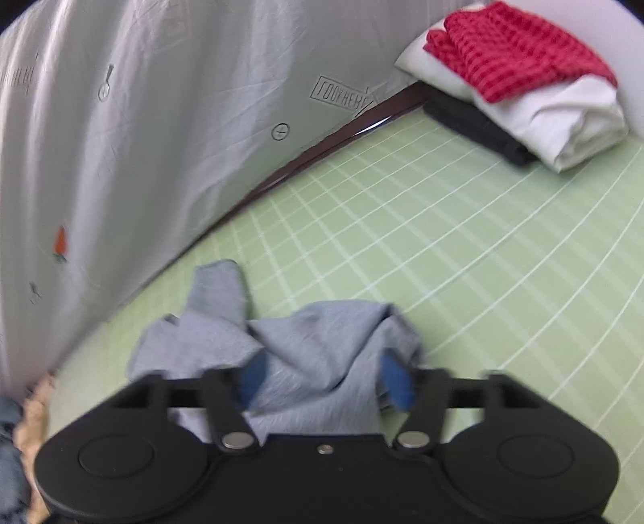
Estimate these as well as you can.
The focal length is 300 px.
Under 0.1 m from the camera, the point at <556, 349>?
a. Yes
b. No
b
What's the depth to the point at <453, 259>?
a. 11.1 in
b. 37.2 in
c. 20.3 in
a
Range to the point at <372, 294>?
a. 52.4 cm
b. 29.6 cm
b
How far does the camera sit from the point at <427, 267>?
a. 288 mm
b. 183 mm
a
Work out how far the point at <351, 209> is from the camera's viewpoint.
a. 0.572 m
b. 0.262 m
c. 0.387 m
c
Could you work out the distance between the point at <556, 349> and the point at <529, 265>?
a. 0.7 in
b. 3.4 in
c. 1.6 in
b
